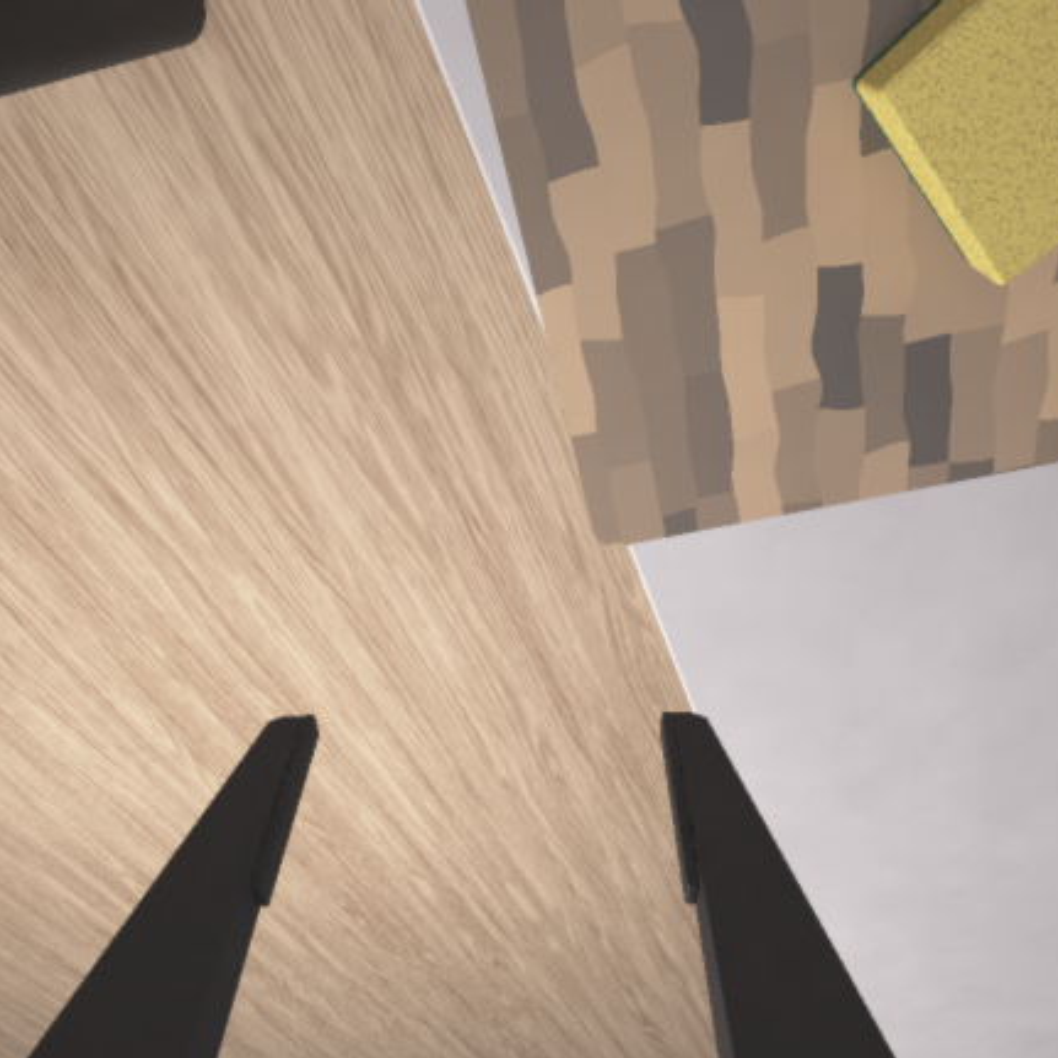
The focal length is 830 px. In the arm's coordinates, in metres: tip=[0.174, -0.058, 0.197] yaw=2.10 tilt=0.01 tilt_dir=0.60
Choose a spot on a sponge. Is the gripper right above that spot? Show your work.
Sponge: at (1005, 126)
Spot straight below the gripper: (524, 232)
Gap right in the image ≈ 0.170 m
Gap up in the image ≈ 0.041 m
Image right, in the arm's axes = (cos(yaw), sin(yaw)) = (cos(2.10), sin(2.10)) = (-0.505, 0.863)
Image up, in the arm's axes = (-sin(yaw), cos(yaw)) = (-0.863, -0.505)
Move = gap right × image right + gap up × image up = 0.170 × (-0.505, 0.863) + 0.041 × (-0.863, -0.505) = (-0.121, 0.126) m
New position = tip + move = (0.174, -0.058) + (-0.121, 0.126) = (0.053, 0.068) m
Distance to move = √((-0.121)² + 0.126²) = 0.175 m
Lined up (within 0.02 m)? 0.175 ≥ 0.02, so no
